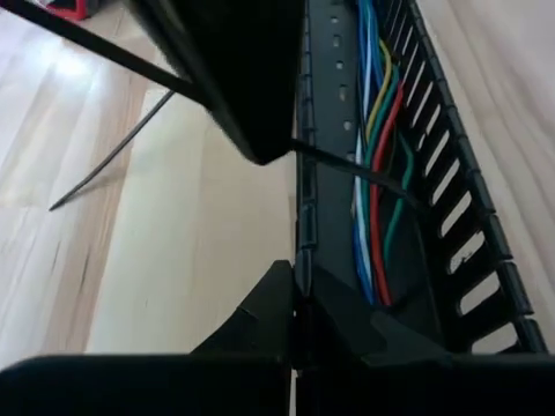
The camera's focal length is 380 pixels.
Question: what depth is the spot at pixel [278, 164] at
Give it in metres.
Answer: 0.206 metres.

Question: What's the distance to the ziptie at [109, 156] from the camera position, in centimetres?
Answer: 22.8 centimetres.

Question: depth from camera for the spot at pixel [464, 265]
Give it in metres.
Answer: 0.133 metres.

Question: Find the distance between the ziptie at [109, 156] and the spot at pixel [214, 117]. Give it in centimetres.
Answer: 15.5 centimetres.

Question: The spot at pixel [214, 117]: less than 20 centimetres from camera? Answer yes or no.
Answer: Yes.

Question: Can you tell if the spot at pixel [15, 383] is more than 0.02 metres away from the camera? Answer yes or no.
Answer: Yes.

